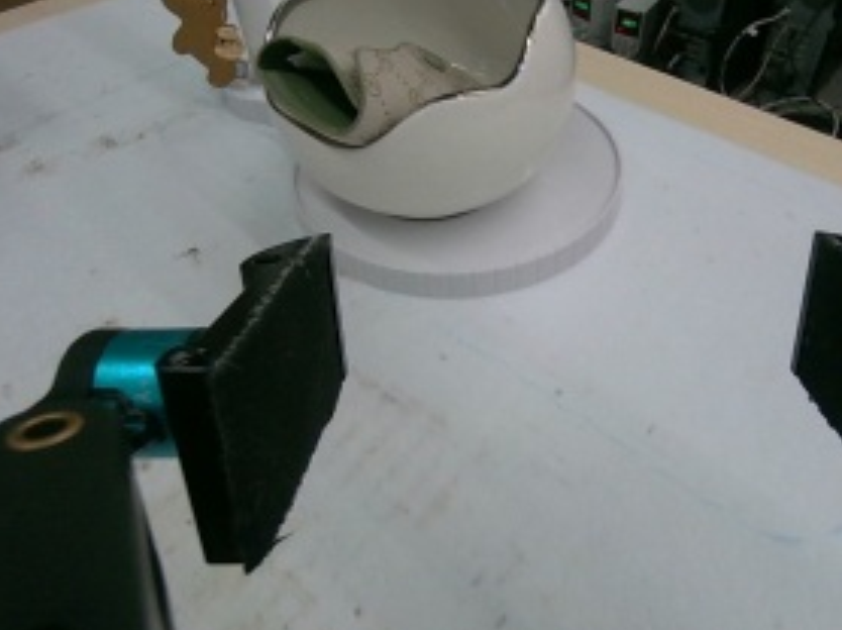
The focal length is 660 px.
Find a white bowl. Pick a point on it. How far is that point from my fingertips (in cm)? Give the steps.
Where the fingertips would meet: at (568, 349), depth ≈ 11.2 cm
White bowl: at (434, 19), depth ≈ 31.9 cm
Ahead = object depth − fingertip depth = 31.9 − 11.2 = 20.7 cm
Right of the fingertips ≈ -4.9 cm
Down from the fingertips ≈ -14.8 cm
Total distance = √(ahead² + right² + down²) = √(20.7² + (-4.9)² + (-14.8)²) = 25.9 cm
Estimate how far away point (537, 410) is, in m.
0.253
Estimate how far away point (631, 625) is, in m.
0.201
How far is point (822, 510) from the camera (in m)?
0.226
